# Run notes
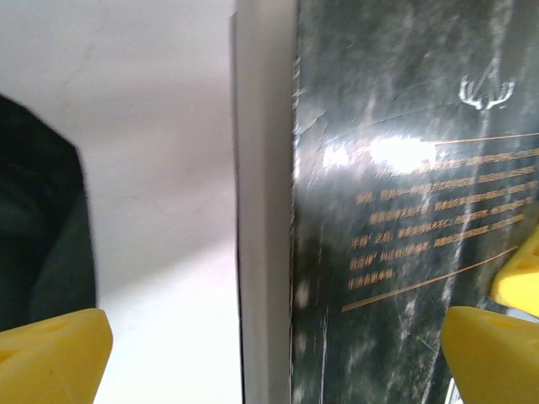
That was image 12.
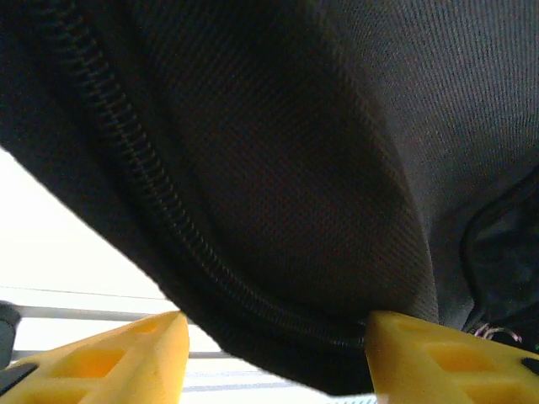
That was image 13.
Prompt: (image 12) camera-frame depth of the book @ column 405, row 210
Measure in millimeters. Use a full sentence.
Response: The book @ column 405, row 210 has a depth from the camera of 113 mm.

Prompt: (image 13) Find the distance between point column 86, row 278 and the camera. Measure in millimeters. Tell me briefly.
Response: The depth at point column 86, row 278 is 167 mm.

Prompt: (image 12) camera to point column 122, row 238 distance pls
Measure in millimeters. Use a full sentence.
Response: The range from the camera to point column 122, row 238 is 291 mm.

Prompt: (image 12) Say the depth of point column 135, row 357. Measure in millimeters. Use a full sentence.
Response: The z-distance from the camera to point column 135, row 357 is 278 mm.

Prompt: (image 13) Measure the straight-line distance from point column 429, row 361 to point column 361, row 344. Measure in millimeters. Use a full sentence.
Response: The estimated distance from point column 361, row 344 to point column 429, row 361 is 32 mm.

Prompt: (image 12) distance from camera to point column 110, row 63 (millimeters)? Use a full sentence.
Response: Seen from the camera, point column 110, row 63 lies at a depth of 313 mm.

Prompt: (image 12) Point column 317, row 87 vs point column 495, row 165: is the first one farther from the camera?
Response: nope

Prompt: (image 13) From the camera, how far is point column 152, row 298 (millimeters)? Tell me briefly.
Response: The depth of point column 152, row 298 is 187 mm.

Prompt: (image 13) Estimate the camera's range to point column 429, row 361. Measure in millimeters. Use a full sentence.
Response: Point column 429, row 361 appears at a camera distance of 63 mm.

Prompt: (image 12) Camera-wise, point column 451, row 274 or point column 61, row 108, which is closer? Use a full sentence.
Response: Checking point column 451, row 274 against point column 61, row 108, the one with less depth is point column 451, row 274.

